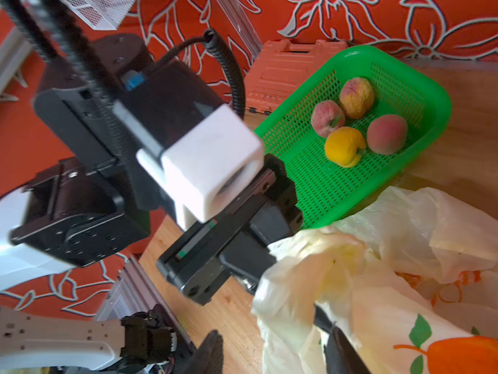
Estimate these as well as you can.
Say which of the pale plastic bag at <419, 257> and the green basket at <331, 187> is closer to the gripper's fingertips.

The hand is nearer to either the pale plastic bag at <419, 257> or the green basket at <331, 187>, and that one is the pale plastic bag.

